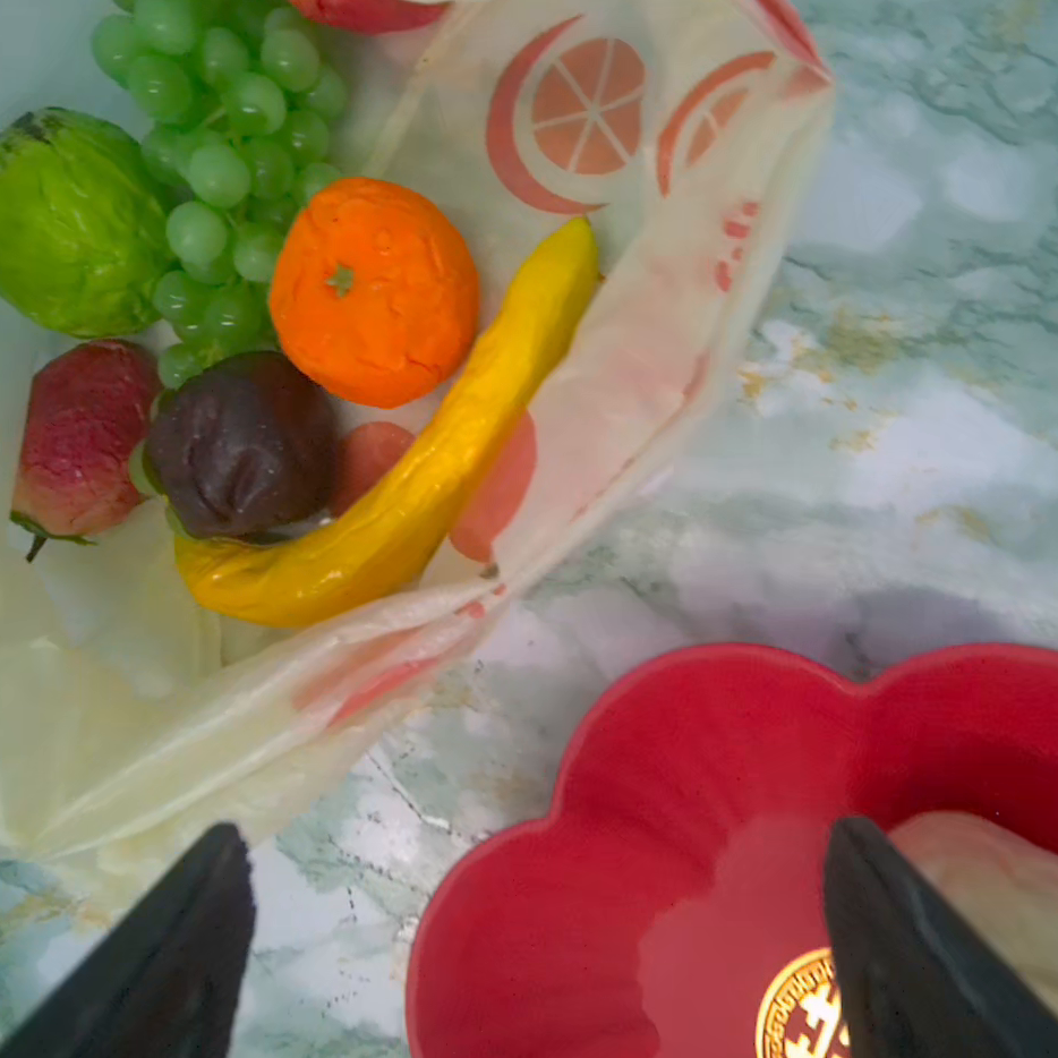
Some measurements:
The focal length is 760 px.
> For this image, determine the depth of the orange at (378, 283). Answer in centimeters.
Around 22.7cm.
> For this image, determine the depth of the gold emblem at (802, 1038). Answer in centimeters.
Around 22.7cm.
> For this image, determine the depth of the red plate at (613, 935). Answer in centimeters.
Around 23.5cm.
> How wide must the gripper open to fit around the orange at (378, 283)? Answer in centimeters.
I'd put it at 6.4cm.
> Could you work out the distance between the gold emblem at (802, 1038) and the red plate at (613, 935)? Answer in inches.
About 2.4in, straight-line.
